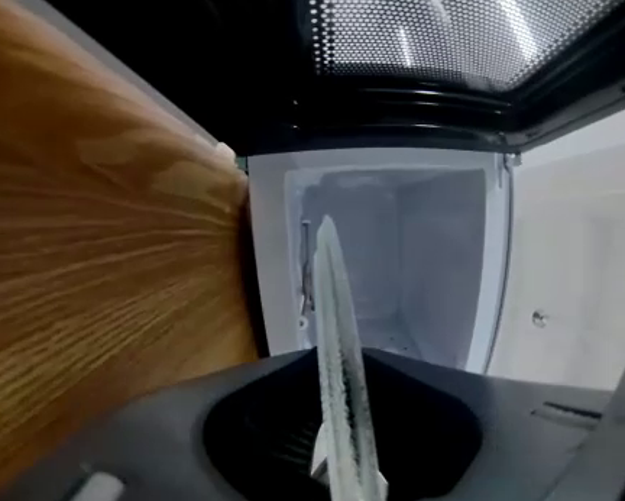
In this photo, of the spot at (139, 194) and the spot at (252, 158), the one closer to the camera is the spot at (139, 194).
Measured in 3D, the distance from the spot at (311, 161) to the spot at (207, 236) is 8.8 cm.
In the real scene, the spot at (284, 212) and the spot at (252, 158) are separated by 4.6 cm, point to point.
The distance between the lens and the spot at (233, 345) is 16.2 cm.
